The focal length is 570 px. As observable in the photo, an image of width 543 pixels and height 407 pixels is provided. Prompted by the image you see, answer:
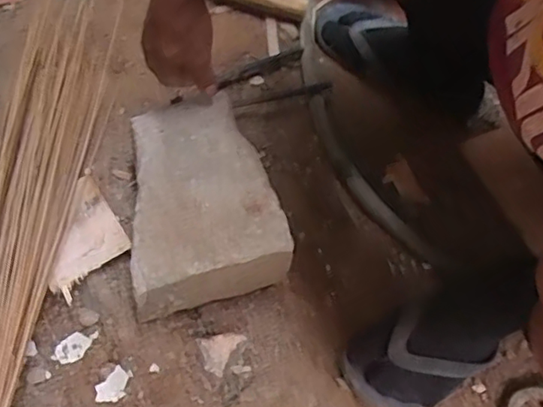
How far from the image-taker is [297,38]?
87.0 cm

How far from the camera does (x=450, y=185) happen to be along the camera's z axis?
809mm

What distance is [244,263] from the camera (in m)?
0.572

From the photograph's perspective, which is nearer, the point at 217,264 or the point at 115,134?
the point at 217,264

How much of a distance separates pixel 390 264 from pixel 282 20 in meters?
0.404

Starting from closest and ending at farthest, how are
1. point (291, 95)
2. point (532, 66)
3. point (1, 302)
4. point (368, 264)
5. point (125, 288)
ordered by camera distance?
point (532, 66)
point (1, 302)
point (125, 288)
point (368, 264)
point (291, 95)

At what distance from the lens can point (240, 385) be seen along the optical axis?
607 millimetres

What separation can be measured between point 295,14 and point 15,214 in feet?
1.697

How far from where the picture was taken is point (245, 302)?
65.0 cm

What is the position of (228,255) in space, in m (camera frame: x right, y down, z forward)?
(-0.044, 0.051, 0.556)

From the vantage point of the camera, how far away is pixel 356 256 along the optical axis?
720mm

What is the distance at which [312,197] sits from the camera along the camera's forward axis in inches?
29.75

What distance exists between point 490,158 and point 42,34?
61.4 centimetres

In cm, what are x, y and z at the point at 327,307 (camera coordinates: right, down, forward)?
(6.2, 12.1, 67.9)

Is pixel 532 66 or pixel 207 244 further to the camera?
pixel 207 244

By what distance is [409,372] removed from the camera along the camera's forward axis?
2.051ft

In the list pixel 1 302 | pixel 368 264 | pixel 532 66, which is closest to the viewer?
pixel 532 66

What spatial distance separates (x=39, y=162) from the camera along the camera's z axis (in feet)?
2.102

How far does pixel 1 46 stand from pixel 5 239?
1.042 ft

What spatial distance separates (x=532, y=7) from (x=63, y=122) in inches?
20.58

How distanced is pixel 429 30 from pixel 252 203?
1.424 feet

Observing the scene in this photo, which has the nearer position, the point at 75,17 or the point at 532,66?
the point at 532,66

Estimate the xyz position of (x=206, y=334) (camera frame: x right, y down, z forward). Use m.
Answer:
(-0.073, 0.144, 0.625)
